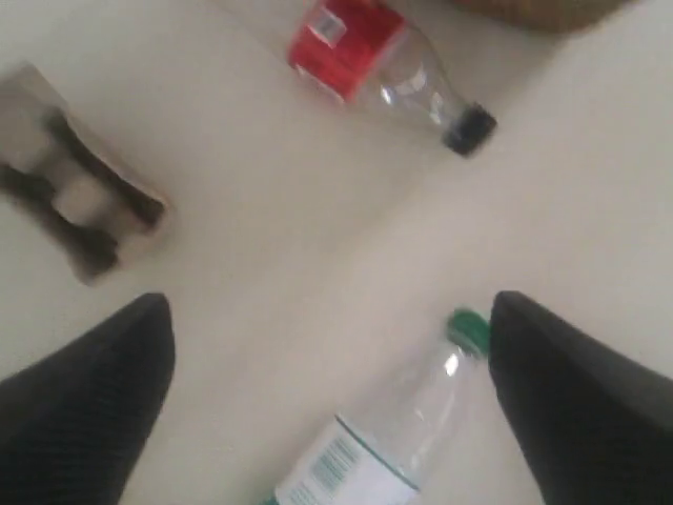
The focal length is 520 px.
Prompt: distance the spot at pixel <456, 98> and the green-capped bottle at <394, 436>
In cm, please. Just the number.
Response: 21.8

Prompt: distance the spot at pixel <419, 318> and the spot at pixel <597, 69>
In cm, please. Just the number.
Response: 21.1

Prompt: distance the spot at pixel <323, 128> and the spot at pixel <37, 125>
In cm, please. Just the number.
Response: 16.8

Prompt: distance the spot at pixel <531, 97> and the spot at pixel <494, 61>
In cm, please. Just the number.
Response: 3.5

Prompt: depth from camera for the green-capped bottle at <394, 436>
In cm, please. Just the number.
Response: 33.2

